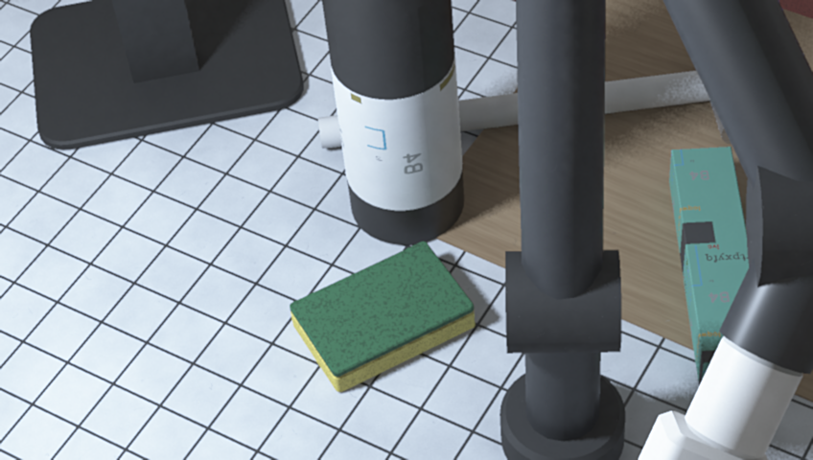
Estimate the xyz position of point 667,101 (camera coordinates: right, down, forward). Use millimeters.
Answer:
(206, -102, 1360)

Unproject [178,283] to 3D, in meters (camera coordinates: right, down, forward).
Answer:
(-0.171, 0.040, 1.293)

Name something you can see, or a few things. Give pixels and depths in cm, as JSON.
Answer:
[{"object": "sponge", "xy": [382, 315], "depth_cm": 122.8}]

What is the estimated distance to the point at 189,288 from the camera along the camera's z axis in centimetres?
128.9

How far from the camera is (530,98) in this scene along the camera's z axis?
96.0cm

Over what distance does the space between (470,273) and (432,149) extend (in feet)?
0.35

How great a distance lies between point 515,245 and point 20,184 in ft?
1.31

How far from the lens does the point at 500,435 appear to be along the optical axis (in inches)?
46.12

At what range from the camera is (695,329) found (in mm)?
1199

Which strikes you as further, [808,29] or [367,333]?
[808,29]

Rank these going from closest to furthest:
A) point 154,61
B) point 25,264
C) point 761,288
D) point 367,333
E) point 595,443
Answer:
point 761,288, point 595,443, point 367,333, point 25,264, point 154,61

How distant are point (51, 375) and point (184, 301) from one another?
0.11 m

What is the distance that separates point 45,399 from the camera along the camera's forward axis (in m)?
1.23

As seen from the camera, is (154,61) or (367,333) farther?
(154,61)

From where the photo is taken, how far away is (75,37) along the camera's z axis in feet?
4.81

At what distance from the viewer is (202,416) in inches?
47.73

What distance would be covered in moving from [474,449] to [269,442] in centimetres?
14.2

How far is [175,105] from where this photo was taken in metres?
1.40
